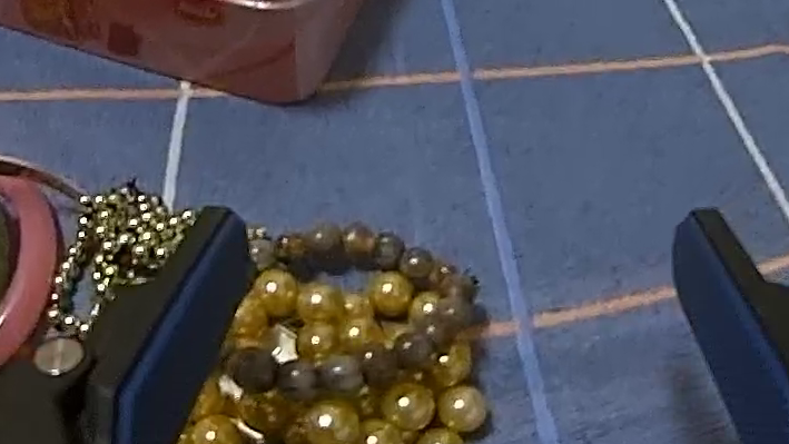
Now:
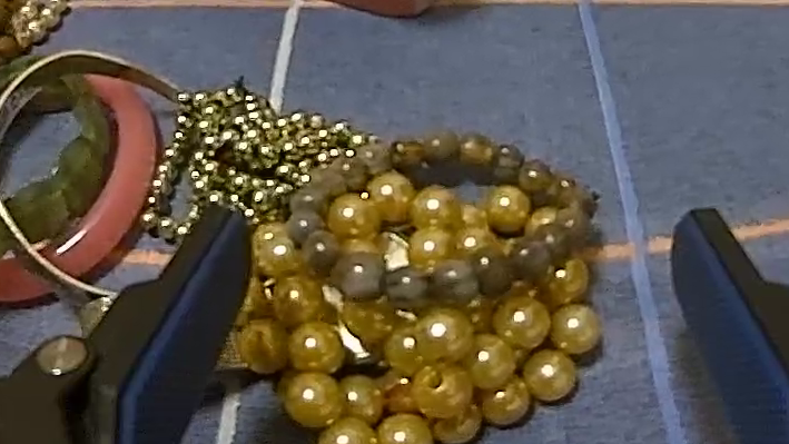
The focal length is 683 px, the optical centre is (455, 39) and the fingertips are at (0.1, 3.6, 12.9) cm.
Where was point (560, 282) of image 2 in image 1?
[443, 367]
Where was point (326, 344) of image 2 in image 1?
[225, 435]
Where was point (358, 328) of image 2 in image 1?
[253, 420]
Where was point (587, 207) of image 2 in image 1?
[466, 292]
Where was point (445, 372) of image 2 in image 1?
out of view
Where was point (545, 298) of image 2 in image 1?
[430, 382]
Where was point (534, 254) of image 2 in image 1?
[416, 345]
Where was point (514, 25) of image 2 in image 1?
[397, 106]
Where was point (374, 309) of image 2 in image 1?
[266, 402]
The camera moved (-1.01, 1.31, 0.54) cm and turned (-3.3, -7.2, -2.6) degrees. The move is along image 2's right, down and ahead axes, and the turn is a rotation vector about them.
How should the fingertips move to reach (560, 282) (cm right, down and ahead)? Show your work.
Same point in image 1: (443, 367)
Lens distortion: too large to triangulate
Estimated depth ≈ 13.2 cm
Right of the camera ≈ 2.1 cm
Down from the camera ≈ 5.0 cm
Offset = (right, down, depth) − fingertips = (2.1, 5.0, 13.2) − (0.1, 3.6, 12.9) = (2.0, 1.4, 0.3) cm
Is that point where the fingertips would close? maybe
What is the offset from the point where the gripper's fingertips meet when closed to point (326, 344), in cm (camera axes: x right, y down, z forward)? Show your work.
Same point in image 1: (225, 435)
Lens distortion: too large to triangulate
Estimated depth ≈ 11.8 cm
Right of the camera ≈ -2.4 cm
Down from the camera ≈ 5.7 cm
Offset = (right, down, depth) − fingertips = (-2.4, 5.7, 11.8) − (0.1, 3.6, 12.9) = (-2.5, 2.1, -1.1) cm
Is that point where the fingertips would close? maybe
